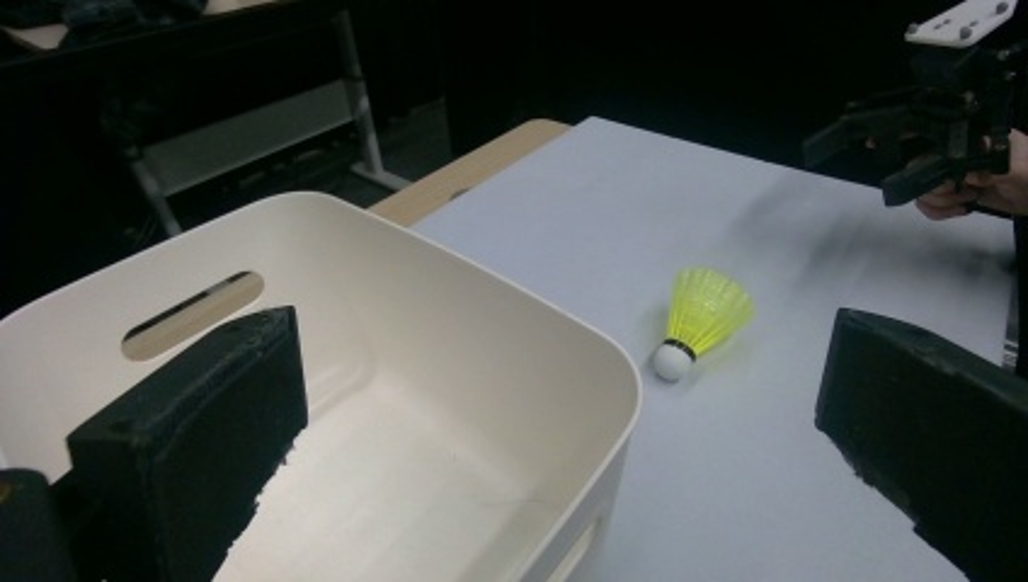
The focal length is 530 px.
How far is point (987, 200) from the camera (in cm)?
42.4
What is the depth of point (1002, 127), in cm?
37.5
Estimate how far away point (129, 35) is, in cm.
89.4
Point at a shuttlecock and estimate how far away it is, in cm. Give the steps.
Position in the image: (711, 304)
Edges: (672, 297), (712, 346)
Apparent span = √((712 - 672)² + (346 - 297)²) = 63 px
Actual span ≈ 4.6 cm
Depth = focal length × actual span / apparent span = 530 × 4.6 / 63 = 38.7 cm
